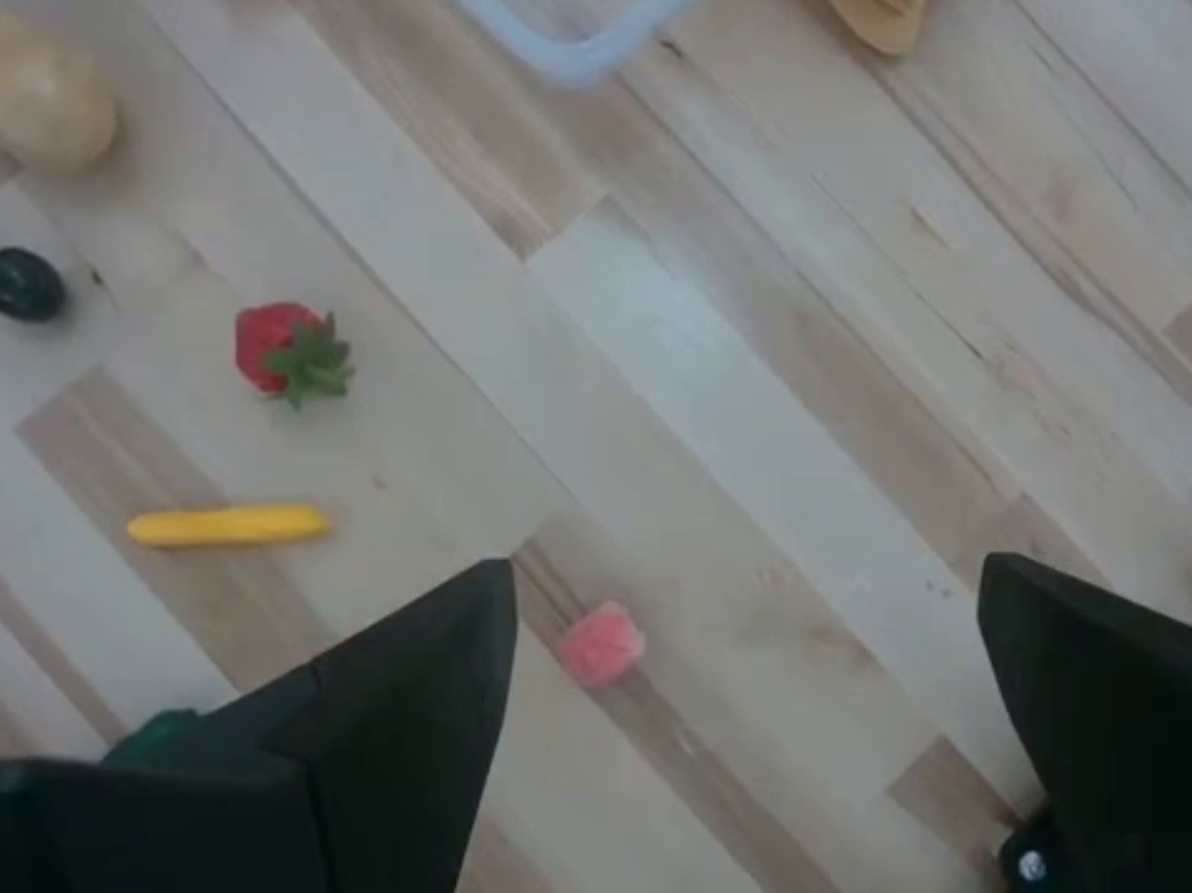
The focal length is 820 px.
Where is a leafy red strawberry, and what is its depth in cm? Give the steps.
Location: (294, 354)
Edges: (294, 304), (294, 407)
Size in pixels = 407 − 304 = 103 px
True size ≈ 3.5 cm
Depth = focal length × true size / size in pixels = 820 × 3.5 / 103 = 27.9 cm
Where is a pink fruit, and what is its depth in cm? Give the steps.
Location: (601, 650)
Edges: (567, 671), (633, 624)
Size in pixels = √((633 − 567)² + (671 − 624)²) = 81 px
True size ≈ 2.8 cm
Depth = focal length × true size / size in pixels = 820 × 2.8 / 81 = 28.3 cm
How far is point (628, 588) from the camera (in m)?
0.301
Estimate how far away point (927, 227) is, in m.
0.324
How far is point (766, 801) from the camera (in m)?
0.297
